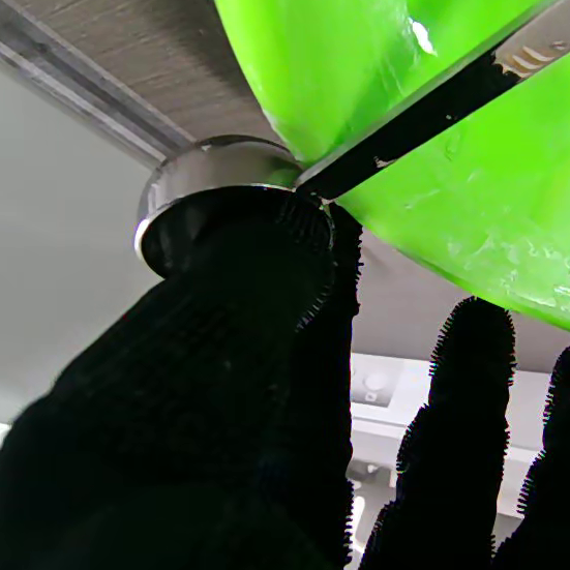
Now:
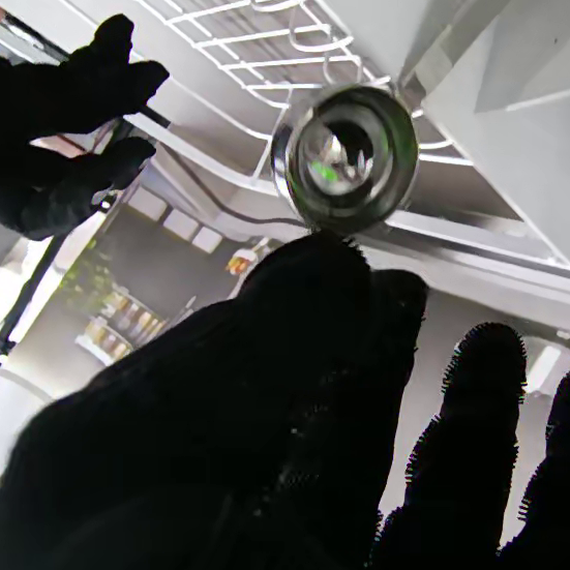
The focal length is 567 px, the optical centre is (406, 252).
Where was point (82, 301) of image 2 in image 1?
out of view
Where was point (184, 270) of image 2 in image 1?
out of view
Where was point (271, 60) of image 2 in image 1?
out of view
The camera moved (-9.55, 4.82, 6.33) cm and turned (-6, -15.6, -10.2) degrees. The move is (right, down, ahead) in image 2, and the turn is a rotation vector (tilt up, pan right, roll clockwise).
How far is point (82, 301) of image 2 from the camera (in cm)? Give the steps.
Match in image 1: out of view, so can't triangulate
Depth by eye ≈ 94.2 cm
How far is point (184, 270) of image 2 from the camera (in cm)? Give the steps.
Match in image 1: out of view, so can't triangulate
Depth by eye ≈ 89.3 cm
